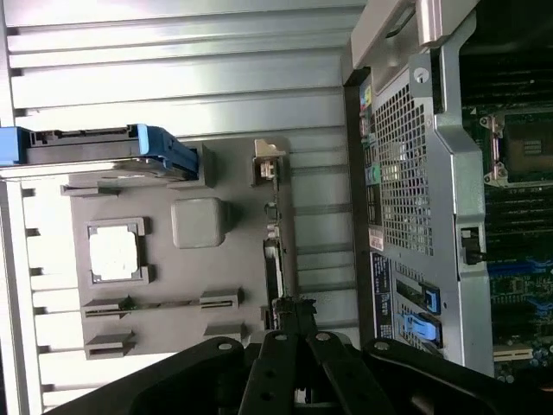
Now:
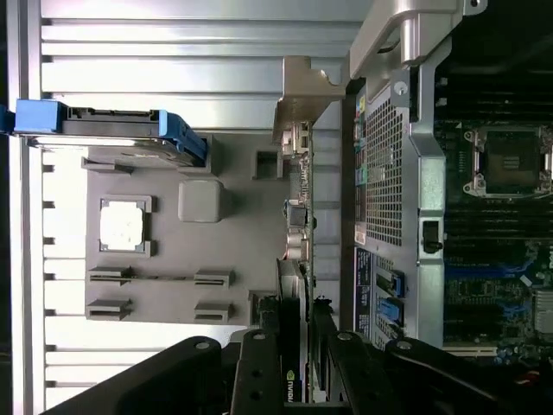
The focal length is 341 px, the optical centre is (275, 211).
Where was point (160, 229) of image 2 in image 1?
[156, 252]
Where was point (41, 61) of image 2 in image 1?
[11, 75]
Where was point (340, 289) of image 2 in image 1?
[358, 298]
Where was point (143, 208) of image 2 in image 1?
[135, 231]
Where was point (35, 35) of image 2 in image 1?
[2, 48]
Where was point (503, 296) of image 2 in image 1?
[534, 293]
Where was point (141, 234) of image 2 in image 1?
[136, 260]
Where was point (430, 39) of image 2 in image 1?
[454, 15]
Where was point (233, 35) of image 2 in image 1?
[219, 31]
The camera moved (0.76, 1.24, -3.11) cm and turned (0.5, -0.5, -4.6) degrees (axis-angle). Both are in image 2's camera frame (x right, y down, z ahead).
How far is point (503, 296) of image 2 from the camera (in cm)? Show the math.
In image 1: (534, 293)
Lens distortion: small
Without the rotation = (534, 293) rotated by (-0.5, 0.5, 4.6) degrees = (532, 318)
Disparity in x = 532 - 503 = 29 px
Pixels from centre = 532 - 275 = 257 px
Depth = (focal length × move right - pixels from centre × move ahead) / disparity = (341 × 0.76 - 257 × (-3.11)) / 29 = (259.16 - (-799.27)) / 29 = 1058.43 / 29 = 36.5 cm
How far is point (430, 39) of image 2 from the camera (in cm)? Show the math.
In image 1: (454, 15)
Lens distortion: small
Without the rotation = (454, 15) rotated by (-0.5, 0.5, 4.6) degrees = (472, 33)
Disparity in x = 472 - 430 = 42 px
Pixels from centre = 472 - 275 = 197 px
Depth = (focal length × move right - pixels from centre × move ahead) / disparity = (341 × 0.76 - 197 × (-3.11)) / 42 = (259.16 - (-612.67)) / 42 = 871.83 / 42 = 20.8 cm
